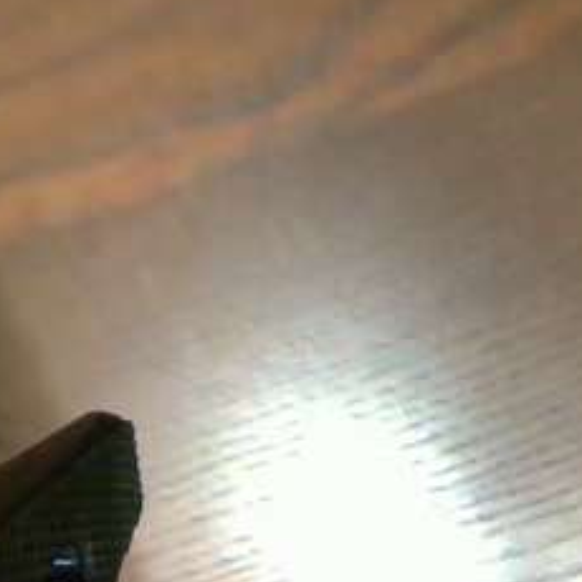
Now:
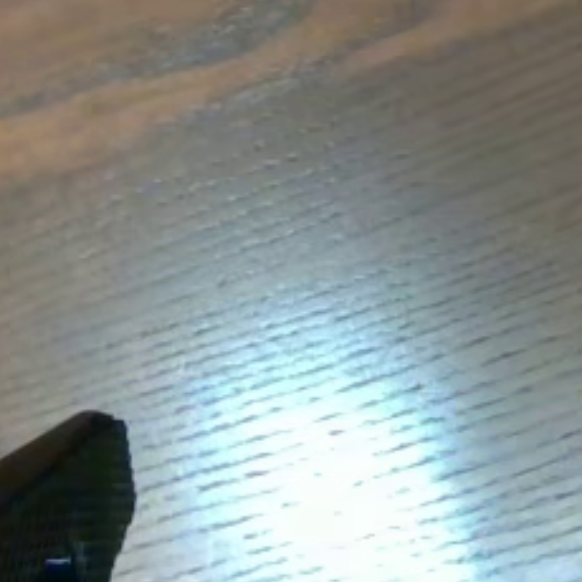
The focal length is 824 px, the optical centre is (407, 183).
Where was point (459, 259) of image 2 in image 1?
[455, 266]
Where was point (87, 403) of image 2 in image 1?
[147, 399]
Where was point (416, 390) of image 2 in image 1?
[424, 377]
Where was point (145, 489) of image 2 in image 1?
[201, 471]
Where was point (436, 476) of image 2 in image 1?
[442, 450]
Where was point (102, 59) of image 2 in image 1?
[162, 115]
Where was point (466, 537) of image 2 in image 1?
[470, 502]
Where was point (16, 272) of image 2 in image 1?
[93, 290]
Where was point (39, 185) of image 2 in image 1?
[111, 218]
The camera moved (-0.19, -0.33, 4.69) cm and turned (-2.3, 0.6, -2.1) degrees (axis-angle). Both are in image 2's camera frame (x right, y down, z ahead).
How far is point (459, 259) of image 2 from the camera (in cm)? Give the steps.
Match in image 1: (455, 266)
Lens distortion: small
With the camera's turn undone = (455, 266) rotated by (2.3, -0.6, 2.1) degrees = (444, 234)
Disparity in y = 234 - 259 = -25 px
Pixels from centre = 234 - 183 = 51 px
Depth = (focal length × move down - pixels from centre × move ahead) / disparity = (824 × (-0.33) - 51 × 4.69) / (-25) = (-271.92 - 239.19) / (-25) = -511.11 / (-25) = 20.4 cm
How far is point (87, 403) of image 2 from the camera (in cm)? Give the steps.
Match in image 1: (147, 399)
Lens distortion: small
With the camera's turn undone = (147, 399) rotated by (2.3, -0.6, 2.1) degrees = (133, 355)
Disparity in y = 355 - 403 = -48 px
Pixels from centre = 355 - 183 = 172 px
Depth = (focal length × move down - pixels from centre × move ahead) / disparity = (824 × (-0.33) - 172 × 4.69) / (-48) = (-271.92 - 806.68) / (-48) = -1078.6 / (-48) = 22.5 cm
